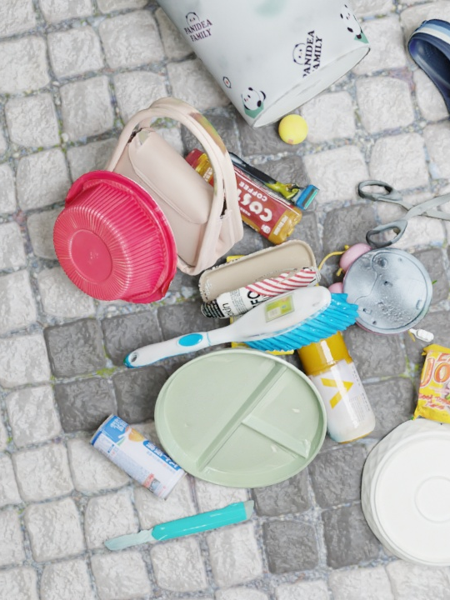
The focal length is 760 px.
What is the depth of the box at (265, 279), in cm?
101.3
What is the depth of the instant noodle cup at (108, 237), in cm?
100.8
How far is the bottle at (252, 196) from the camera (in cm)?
105.0
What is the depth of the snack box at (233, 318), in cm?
106.2
